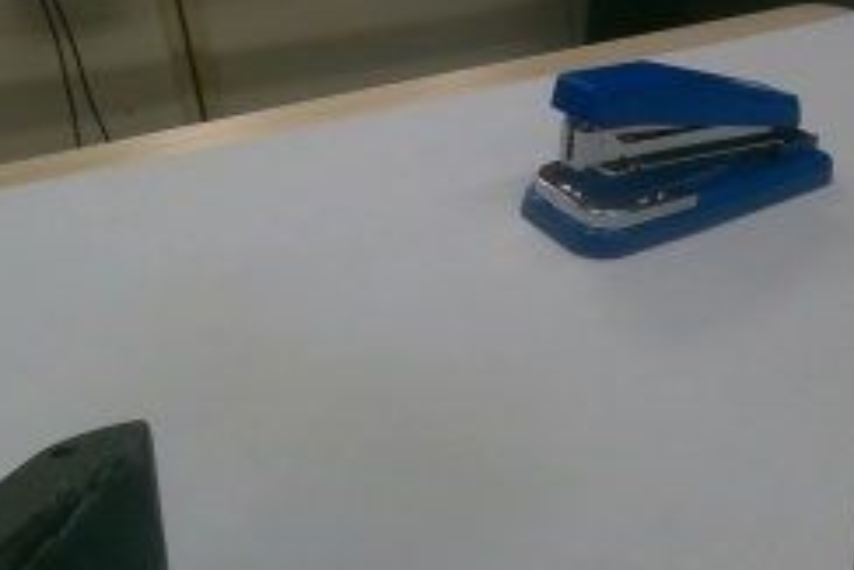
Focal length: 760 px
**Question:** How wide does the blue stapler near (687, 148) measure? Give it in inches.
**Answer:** Roughly 2.6 inches

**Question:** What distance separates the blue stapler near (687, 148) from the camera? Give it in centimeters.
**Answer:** Roughly 29.7 centimeters

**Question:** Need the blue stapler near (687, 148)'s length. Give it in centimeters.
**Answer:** Roughly 11.2 centimeters

